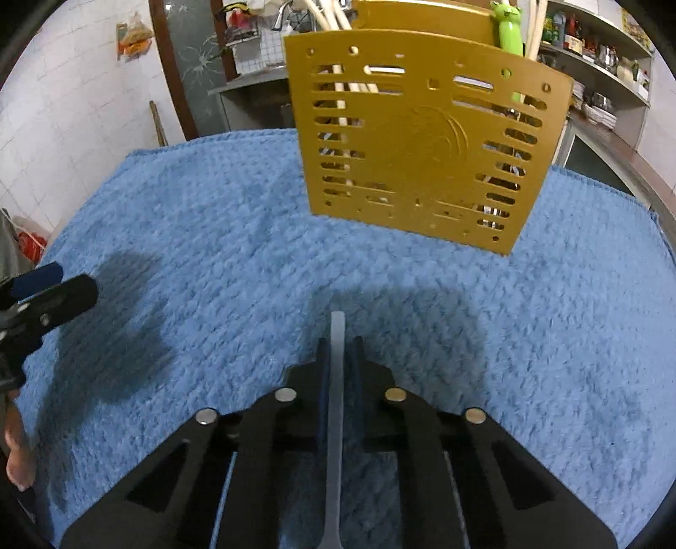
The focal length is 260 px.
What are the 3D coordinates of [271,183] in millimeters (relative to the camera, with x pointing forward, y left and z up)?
(224, 62, 87)

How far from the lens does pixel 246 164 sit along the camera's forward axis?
0.255 metres

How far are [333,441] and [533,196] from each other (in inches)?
6.76

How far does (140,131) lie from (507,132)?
7.547ft

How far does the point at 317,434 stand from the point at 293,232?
142mm

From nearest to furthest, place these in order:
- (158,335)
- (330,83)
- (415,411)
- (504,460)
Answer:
(504,460) < (415,411) < (330,83) < (158,335)

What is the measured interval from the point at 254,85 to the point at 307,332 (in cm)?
117.7

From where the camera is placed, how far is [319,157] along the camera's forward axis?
0.503ft

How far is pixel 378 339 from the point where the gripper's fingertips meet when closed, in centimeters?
2.0

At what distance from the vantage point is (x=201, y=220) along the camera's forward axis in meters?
0.201

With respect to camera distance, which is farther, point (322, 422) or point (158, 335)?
point (158, 335)

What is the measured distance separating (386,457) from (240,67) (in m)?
1.874

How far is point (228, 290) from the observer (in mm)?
155

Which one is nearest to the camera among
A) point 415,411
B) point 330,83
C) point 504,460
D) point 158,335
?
point 504,460

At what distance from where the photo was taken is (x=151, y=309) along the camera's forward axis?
0.149 meters

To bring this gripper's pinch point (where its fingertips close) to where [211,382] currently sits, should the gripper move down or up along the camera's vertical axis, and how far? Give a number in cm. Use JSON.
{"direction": "down", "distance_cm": 2.0}

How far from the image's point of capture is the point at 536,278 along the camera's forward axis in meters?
0.145

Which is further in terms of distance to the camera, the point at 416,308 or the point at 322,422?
the point at 416,308

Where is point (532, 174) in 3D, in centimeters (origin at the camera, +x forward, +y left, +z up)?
(11.0, -11.0, 5.9)

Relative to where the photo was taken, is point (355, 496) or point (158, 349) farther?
point (158, 349)

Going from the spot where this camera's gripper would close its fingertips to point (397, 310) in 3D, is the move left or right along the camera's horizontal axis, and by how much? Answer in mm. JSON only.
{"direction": "right", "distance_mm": 31}

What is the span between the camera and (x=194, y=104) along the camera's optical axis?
1401mm

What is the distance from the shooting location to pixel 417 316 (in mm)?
137

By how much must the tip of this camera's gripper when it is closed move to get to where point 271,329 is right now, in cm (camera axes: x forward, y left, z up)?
(0.9, 3.8, 0.8)

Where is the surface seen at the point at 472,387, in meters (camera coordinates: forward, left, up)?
(0.110, -0.067, -0.055)

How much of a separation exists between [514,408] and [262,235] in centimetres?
19.6

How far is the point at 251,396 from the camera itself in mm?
115
